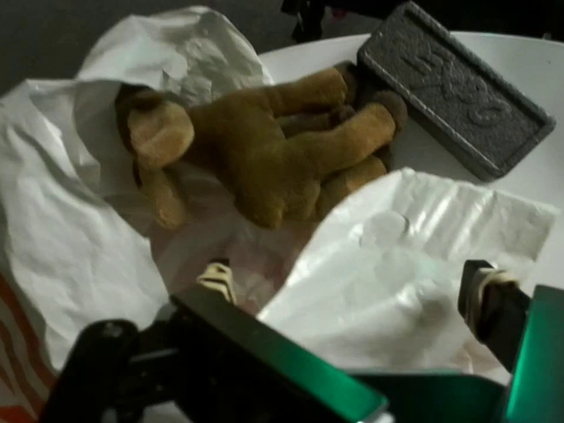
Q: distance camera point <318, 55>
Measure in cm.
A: 34.6
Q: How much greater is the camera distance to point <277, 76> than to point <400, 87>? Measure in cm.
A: 6.9
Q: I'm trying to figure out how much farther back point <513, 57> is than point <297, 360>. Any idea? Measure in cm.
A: 21.9
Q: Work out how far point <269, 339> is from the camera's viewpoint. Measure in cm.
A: 9.4
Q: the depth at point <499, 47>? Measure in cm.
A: 30.9
